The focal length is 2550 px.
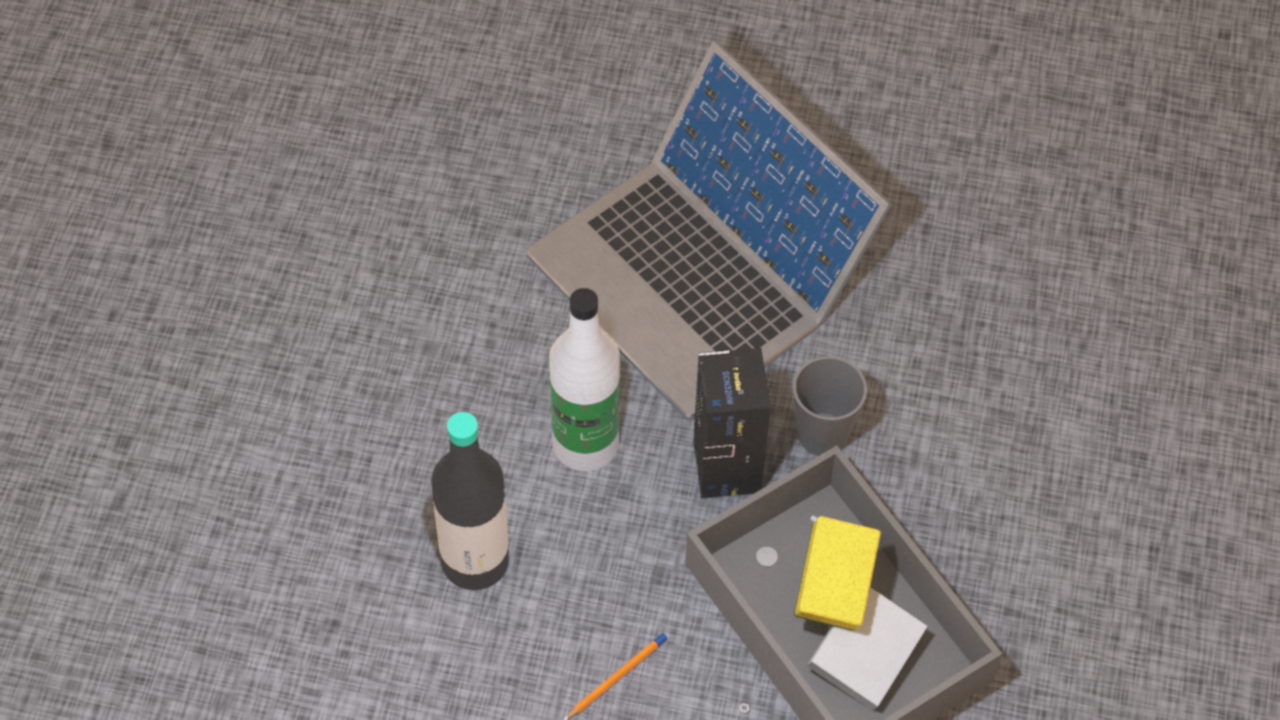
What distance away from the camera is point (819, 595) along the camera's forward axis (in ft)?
8.862

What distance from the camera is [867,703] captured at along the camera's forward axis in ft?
8.945

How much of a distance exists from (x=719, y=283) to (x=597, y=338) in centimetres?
34.1

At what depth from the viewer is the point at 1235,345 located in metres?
2.985

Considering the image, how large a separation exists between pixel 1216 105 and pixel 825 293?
0.591m

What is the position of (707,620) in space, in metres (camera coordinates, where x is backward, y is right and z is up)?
(-2.793, 0.074, -0.285)

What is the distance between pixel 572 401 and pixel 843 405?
33.5cm

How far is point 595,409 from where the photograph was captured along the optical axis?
2.773 metres

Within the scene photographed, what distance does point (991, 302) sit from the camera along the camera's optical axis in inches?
118.56

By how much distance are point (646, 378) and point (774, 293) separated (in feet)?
0.617

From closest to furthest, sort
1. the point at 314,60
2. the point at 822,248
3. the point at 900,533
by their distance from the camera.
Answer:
the point at 900,533
the point at 822,248
the point at 314,60

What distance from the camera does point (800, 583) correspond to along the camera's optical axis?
274.0 centimetres

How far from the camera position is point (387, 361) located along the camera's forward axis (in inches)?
116.51

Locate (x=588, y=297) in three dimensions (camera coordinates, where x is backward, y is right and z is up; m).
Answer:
(-2.651, -0.054, 0.065)

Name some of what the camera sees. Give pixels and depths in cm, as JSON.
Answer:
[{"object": "pencil", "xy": [617, 675], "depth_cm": 274.9}, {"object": "laptop", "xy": [718, 234], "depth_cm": 304.2}]

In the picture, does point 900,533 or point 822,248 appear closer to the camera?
point 900,533

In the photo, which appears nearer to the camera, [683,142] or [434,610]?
[434,610]

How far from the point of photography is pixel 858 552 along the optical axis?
271.8 cm
